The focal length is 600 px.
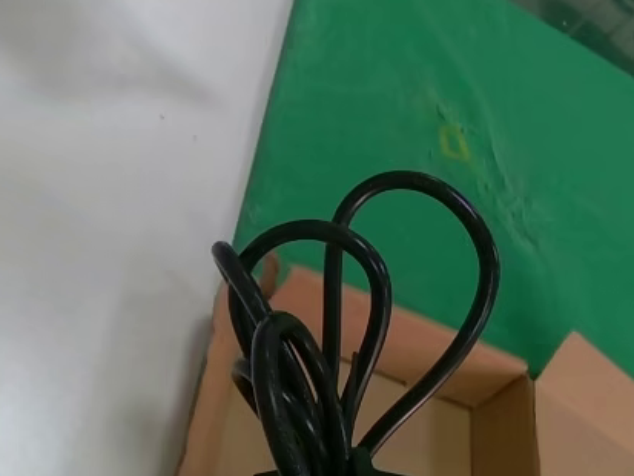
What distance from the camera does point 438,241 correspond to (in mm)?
476

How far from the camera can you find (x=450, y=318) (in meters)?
0.443

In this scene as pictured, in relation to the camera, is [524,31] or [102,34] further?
[524,31]

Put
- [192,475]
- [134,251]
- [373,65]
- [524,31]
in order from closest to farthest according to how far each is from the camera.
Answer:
[192,475], [134,251], [373,65], [524,31]

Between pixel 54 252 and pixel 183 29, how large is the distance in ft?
0.712

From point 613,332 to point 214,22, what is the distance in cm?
43.2

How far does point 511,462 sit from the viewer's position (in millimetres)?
370

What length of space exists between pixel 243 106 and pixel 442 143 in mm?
190

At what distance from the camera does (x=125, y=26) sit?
0.433m

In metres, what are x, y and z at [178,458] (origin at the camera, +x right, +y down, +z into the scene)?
(-0.072, 0.115, 0.309)

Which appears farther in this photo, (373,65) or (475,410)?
(373,65)

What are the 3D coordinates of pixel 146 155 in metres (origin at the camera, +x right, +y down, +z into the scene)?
(-0.111, -0.054, 0.389)

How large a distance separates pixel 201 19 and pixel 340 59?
124mm

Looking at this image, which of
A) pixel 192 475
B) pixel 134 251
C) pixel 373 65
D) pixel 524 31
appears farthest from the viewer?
pixel 524 31

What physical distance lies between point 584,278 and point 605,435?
15.3cm

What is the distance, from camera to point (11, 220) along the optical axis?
32.5 centimetres

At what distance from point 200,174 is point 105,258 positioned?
0.093m

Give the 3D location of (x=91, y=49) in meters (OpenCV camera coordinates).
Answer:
(-0.155, -0.129, 0.408)

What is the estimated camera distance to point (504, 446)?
14.94 inches

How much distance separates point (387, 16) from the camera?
60.0 cm

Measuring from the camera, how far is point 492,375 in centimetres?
38.9

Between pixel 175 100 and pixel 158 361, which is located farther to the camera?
pixel 175 100

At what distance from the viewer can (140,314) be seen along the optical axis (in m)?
0.337
